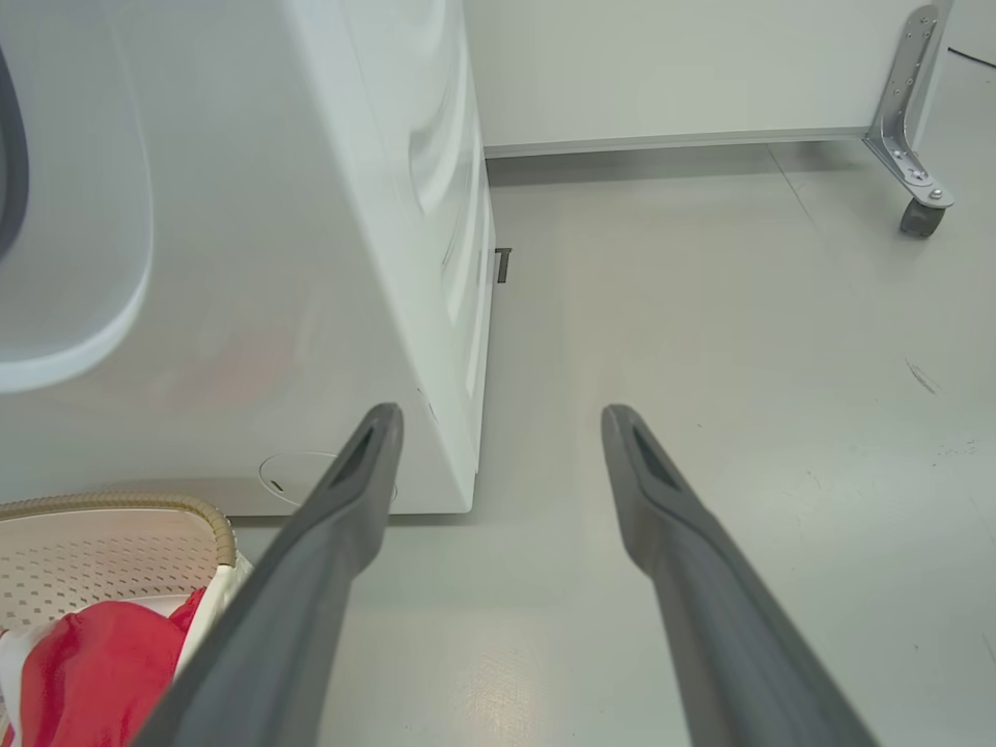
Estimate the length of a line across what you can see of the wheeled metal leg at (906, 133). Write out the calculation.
Actual span: about 24.5 cm
Edge pixels: (901, 37), (912, 235)
Apparent span = sqrt((912 - 901)^2 + (235 - 37)^2) = 198 px
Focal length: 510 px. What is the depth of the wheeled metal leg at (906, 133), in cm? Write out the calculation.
Distance = focal length * actual span / apparent span = 510 * 24.5 / 198 = 63.1 cm
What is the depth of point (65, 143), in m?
0.214
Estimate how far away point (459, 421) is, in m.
0.385
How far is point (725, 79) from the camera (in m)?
0.667
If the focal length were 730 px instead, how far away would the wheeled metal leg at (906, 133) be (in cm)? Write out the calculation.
Distance = focal length * actual span / apparent span = 730 * 24.5 / 198 = 90.3 cm
